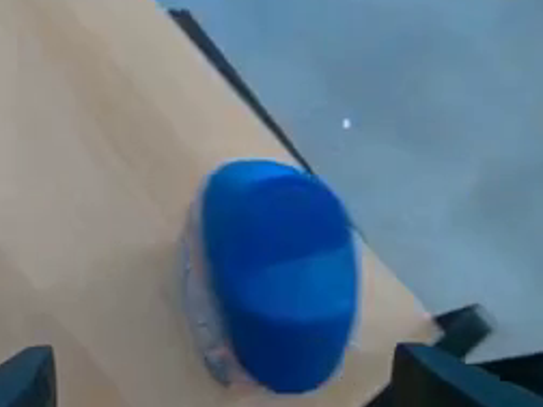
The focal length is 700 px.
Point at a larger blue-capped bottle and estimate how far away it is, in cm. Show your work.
Location: (279, 278)
Endpoints: (270, 160), (270, 390)
Apparent span = 390 - 160 = 230 px
Physical span: about 6.5 cm
Distance = focal length * physical span / apparent span = 700 * 6.5 / 230 = 19.8 cm
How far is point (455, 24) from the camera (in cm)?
153.4
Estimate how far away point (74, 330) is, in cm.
26.3
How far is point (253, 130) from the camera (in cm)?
29.2
